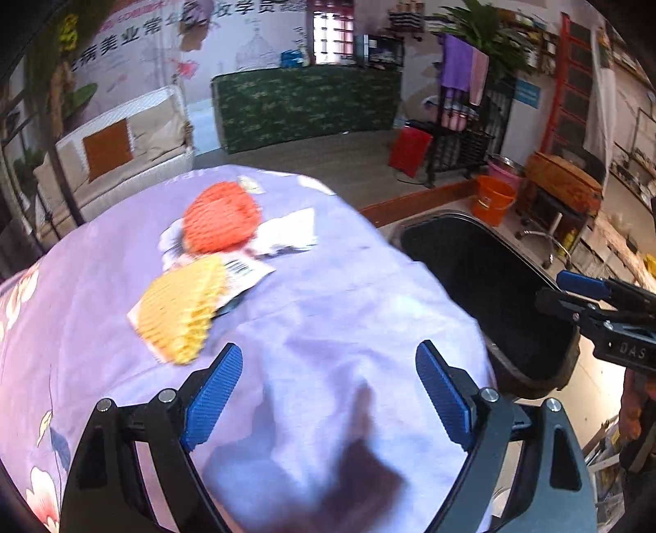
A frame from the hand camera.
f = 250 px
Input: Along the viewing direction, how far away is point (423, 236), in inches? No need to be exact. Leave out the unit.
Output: 15
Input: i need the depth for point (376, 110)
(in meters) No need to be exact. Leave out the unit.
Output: 2.23
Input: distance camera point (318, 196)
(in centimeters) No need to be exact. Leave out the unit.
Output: 32
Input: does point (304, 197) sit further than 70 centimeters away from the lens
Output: no
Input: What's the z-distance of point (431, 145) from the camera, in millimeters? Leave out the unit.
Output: 1263
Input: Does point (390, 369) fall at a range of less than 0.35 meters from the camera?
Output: yes
